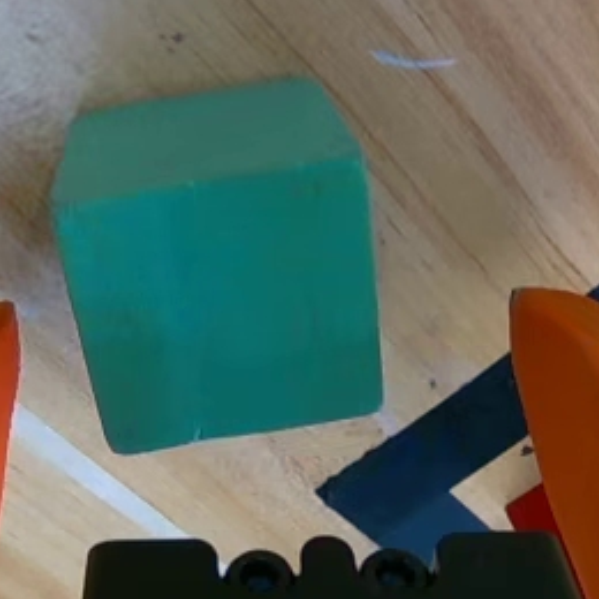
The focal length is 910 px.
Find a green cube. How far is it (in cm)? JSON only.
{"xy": [208, 213], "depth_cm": 11.6}
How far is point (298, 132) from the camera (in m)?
0.125
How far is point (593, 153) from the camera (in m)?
0.159
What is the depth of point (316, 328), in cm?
12.4
